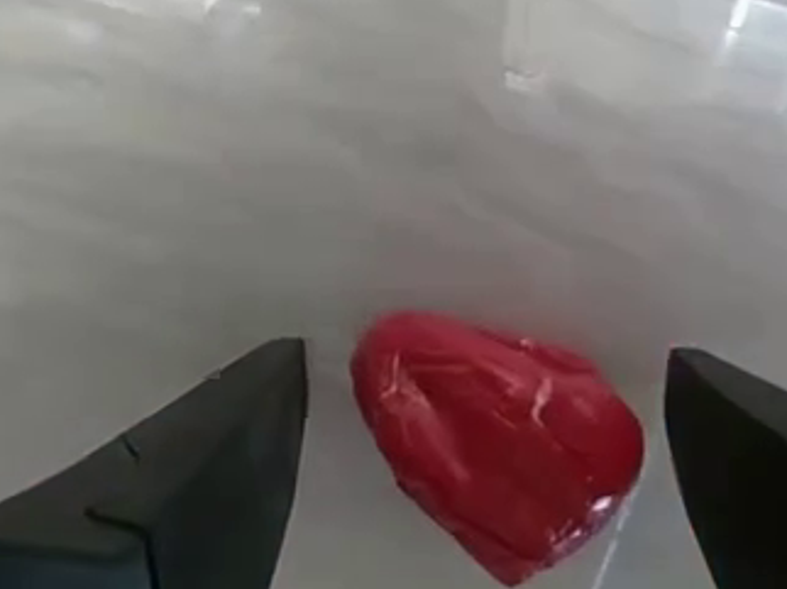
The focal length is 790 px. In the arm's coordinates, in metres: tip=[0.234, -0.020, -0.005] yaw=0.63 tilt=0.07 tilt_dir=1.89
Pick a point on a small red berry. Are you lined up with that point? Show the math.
Small red berry: pixel (494, 441)
Going straight down, the gripper lands at: (498, 368)
Error right in the picture ≈ -0.002 m
Error up in the picture ≈ -0.002 m
Picture right, in the arm's axes = (cos(yaw), sin(yaw)) = (cos(0.63), sin(0.63)) = (0.808, 0.589)
Picture up, in the arm's axes = (-sin(yaw), cos(yaw)) = (-0.589, 0.808)
Move = error right * picture right + error up * picture up = -0.002 * (0.808, 0.589) + (-0.002) * (-0.589, 0.808) = (0.000, -0.003) m
Target = tip + move = (0.234, -0.020) + (0.000, -0.003) = (0.234, -0.023) m
Length of the move = sqrt(0.000^2 + (-0.003)^2) = 0.003 m
Lined up (within 0.02 m)? 0.003 < 0.02, so yes
